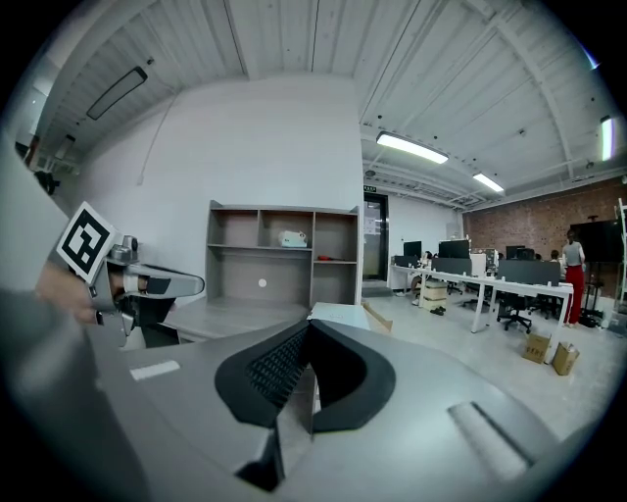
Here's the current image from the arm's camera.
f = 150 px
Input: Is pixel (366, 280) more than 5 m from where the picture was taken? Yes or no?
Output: No
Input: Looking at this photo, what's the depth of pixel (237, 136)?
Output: 0.89 m
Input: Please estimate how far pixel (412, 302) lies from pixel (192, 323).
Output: 3.38 m
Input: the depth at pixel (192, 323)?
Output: 0.49 m
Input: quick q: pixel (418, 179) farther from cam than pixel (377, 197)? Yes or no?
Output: No
